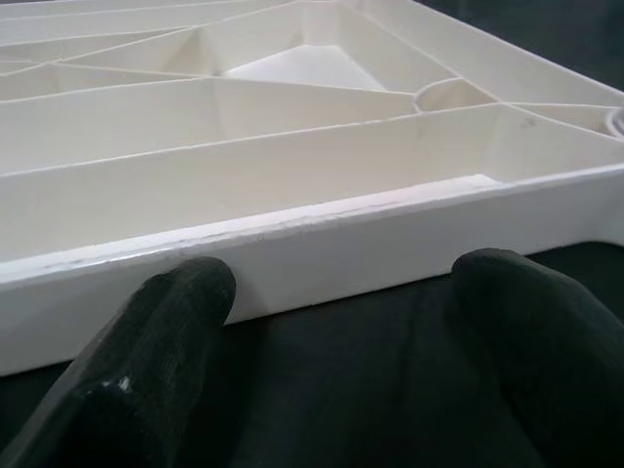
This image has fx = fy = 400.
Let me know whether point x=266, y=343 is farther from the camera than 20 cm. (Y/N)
N.

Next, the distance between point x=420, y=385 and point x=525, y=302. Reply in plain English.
It comes to 3.8 cm.

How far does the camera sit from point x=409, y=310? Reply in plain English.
Roughly 11.7 cm.

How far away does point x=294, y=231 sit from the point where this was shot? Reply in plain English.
Looks like 9.8 cm.

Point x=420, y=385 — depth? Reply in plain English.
Approximately 10.0 cm.

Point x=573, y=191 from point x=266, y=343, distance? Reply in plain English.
The distance is about 9.3 cm.

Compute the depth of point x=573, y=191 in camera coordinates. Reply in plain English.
Depth: 10.5 cm.

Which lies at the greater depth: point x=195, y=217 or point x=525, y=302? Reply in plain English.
It's point x=195, y=217.

